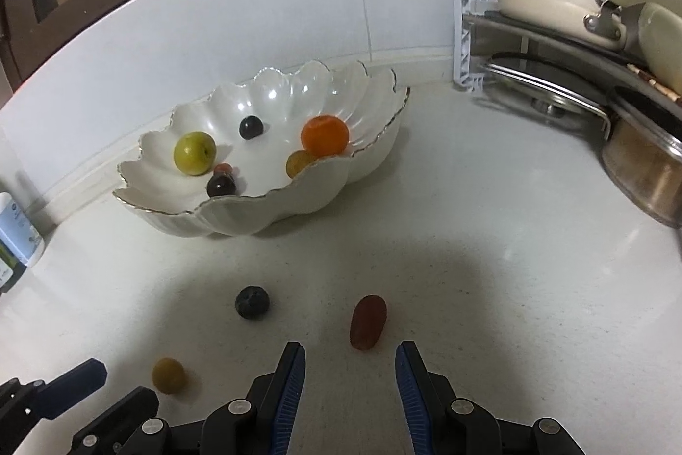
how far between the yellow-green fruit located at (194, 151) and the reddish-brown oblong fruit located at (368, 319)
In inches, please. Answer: 9.7
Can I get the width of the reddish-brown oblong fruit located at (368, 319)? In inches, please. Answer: 0.7
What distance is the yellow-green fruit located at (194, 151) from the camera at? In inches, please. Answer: 10.4
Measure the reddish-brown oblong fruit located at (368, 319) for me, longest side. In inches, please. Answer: 1.2
